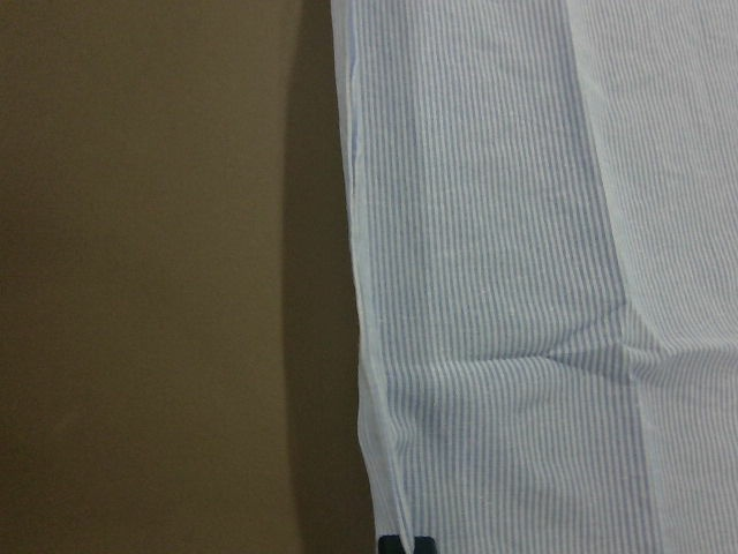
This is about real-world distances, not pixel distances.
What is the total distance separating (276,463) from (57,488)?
0.207 feet

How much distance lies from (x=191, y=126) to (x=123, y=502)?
125mm

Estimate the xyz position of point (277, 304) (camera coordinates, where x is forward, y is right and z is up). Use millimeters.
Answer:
(182, -31, -8)

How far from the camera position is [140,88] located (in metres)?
0.19

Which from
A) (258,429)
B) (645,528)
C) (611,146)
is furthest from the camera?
(611,146)

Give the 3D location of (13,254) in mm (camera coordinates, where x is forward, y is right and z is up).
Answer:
(167, -111, 8)

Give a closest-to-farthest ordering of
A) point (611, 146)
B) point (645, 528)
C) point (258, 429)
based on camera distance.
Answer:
point (258, 429), point (645, 528), point (611, 146)

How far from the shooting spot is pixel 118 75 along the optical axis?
188 millimetres

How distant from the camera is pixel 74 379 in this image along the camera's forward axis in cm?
16.3

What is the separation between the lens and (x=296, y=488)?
0.557 feet

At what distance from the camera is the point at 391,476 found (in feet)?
0.56

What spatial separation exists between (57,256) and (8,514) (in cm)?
7.6

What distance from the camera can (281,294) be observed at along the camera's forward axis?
0.18m

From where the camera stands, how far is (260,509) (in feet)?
0.55

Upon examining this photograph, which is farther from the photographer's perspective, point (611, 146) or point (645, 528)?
point (611, 146)

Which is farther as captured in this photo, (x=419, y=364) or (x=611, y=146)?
(x=611, y=146)

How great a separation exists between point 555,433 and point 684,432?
55 millimetres

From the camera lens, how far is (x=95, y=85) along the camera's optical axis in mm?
185

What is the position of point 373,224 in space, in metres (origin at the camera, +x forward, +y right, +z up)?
(0.196, 0.001, 0.020)

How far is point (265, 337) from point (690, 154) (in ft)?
0.66

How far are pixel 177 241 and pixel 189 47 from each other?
0.07 meters

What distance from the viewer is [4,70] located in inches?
7.05

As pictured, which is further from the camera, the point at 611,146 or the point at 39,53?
the point at 611,146
